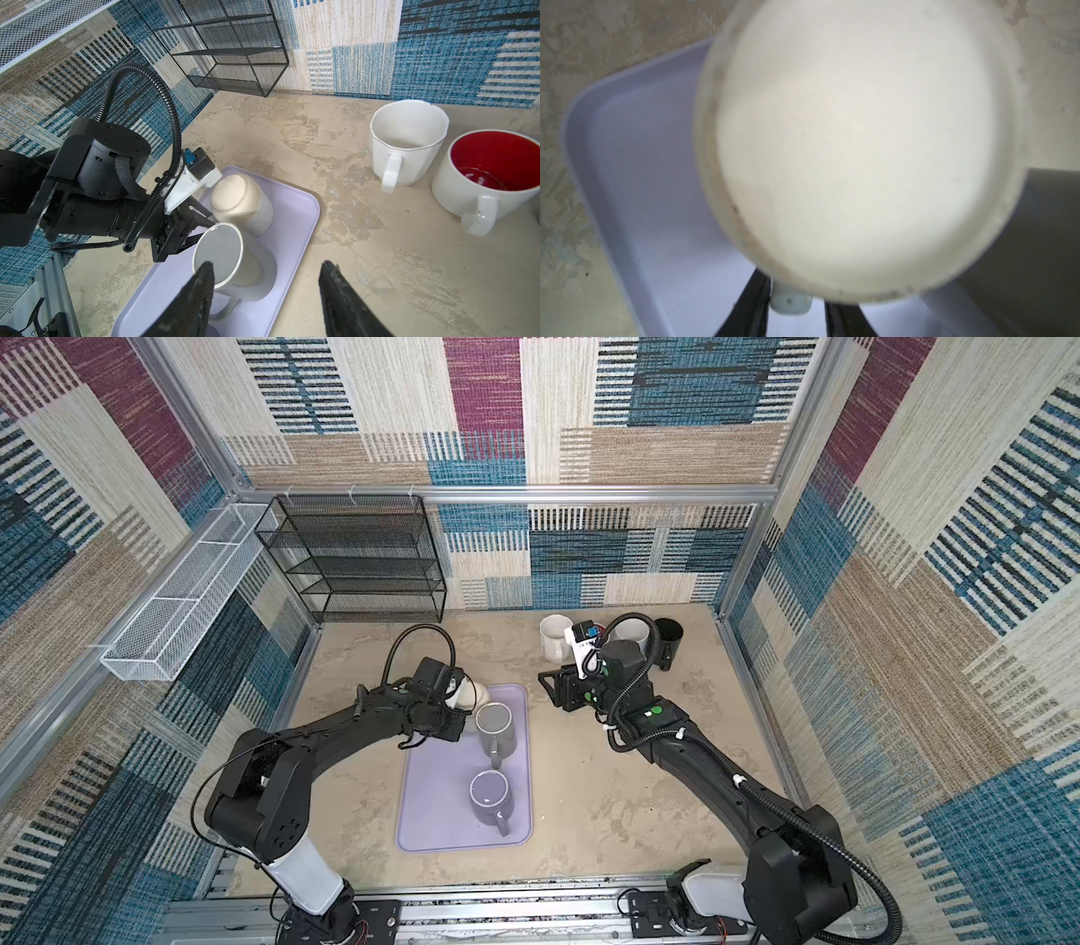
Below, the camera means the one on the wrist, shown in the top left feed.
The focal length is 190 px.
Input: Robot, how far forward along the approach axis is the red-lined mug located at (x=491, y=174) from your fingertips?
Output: approximately 168 mm
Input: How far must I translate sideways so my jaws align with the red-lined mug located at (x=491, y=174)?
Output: 318 mm right
